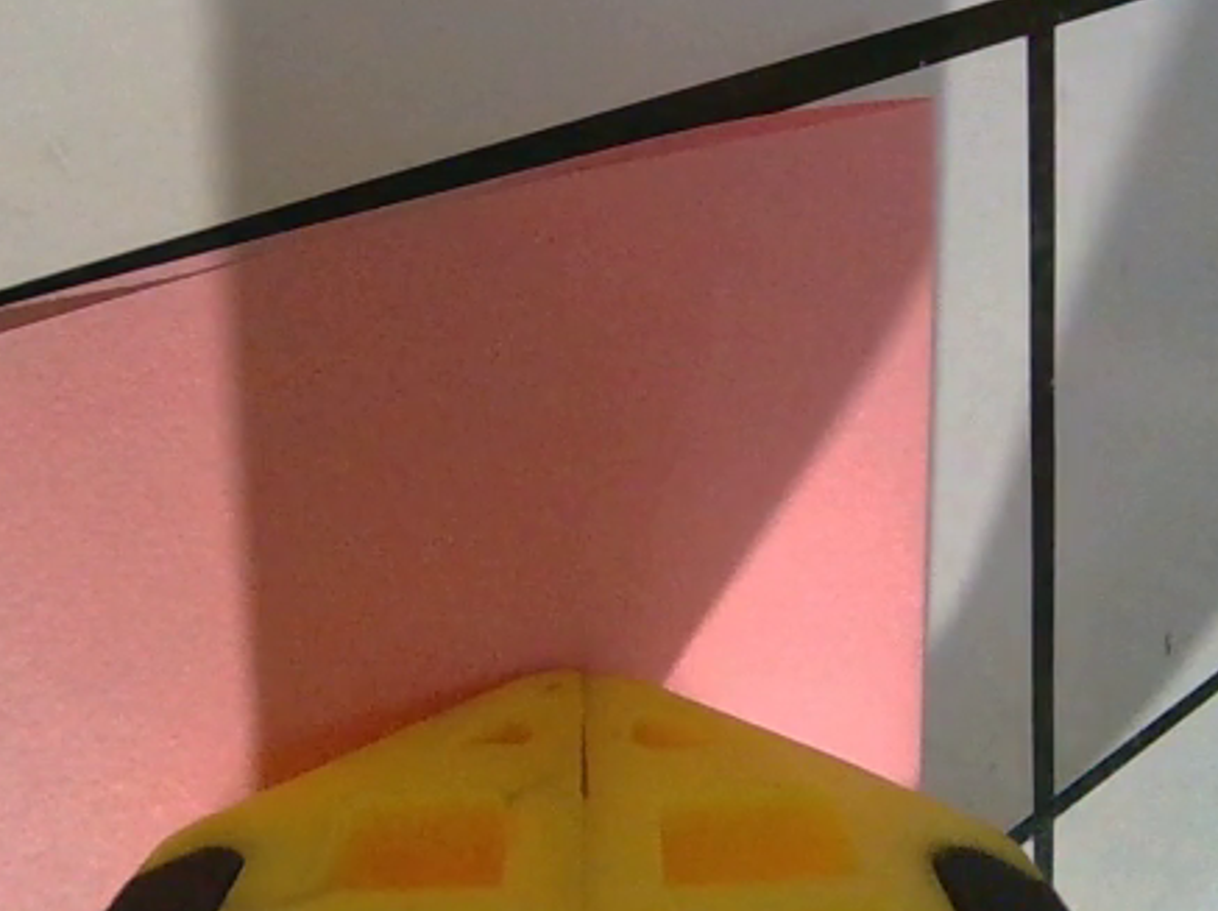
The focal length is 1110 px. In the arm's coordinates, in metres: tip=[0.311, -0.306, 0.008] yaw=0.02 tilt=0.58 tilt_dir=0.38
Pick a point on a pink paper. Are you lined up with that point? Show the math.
Pink paper: at (34, 586)
Spot straight below the gripper: (567, 729)
Offset right in the image ≈ -0.039 m
Offset up in the image ≈ 0.025 m
Image right, in the arm's axes = (cos(yaw), sin(yaw)) = (cos(0.02), sin(0.02)) = (1.000, 0.020)
Image up, in the arm's axes = (-sin(yaw), cos(yaw)) = (-0.020, 1.000)
Move = offset right × image right + offset up × image up = -0.039 × (1.000, 0.020) + 0.025 × (-0.020, 1.000) = (-0.040, 0.024) m
Target = tip + move = (0.311, -0.306) + (-0.040, 0.024) = (0.271, -0.282) m
Distance to move = √((-0.040)² + 0.024²) = 0.047 m
Lined up (within 0.02 m)? 0.047 ≥ 0.02, so no
